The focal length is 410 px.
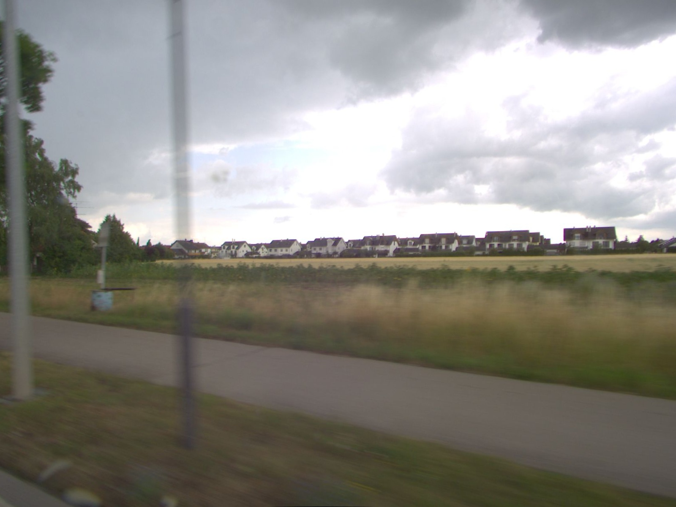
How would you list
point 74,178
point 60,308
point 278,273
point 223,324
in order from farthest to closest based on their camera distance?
1. point 74,178
2. point 278,273
3. point 60,308
4. point 223,324

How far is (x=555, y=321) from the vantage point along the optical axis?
6.37 metres

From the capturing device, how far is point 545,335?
602cm

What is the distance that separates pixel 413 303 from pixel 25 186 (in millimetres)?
6043

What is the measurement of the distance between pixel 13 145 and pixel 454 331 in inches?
263

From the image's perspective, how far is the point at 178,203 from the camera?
3.15 metres

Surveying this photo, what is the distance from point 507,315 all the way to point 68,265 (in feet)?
174

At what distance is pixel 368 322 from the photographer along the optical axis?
765cm

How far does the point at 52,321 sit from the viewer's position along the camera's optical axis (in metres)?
11.2

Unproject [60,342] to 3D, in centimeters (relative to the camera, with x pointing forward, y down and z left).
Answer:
(809, 173, 560)

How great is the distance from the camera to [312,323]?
8.23 meters

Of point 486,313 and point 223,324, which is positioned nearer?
point 486,313

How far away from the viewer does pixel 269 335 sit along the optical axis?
8.33 meters

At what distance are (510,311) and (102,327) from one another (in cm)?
931

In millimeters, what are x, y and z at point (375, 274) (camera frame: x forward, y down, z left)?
(27116, 1309, -2417)

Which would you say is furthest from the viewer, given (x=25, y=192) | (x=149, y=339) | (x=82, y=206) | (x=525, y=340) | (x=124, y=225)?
(x=124, y=225)

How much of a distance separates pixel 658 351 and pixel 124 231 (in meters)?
59.0

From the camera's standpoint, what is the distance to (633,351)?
5646 millimetres

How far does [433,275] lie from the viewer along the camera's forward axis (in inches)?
985

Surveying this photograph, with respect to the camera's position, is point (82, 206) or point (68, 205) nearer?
point (68, 205)

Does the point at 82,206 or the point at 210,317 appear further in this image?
the point at 82,206

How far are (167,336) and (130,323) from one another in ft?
7.03

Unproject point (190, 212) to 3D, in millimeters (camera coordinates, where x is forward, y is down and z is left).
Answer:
(3176, -307, 1146)
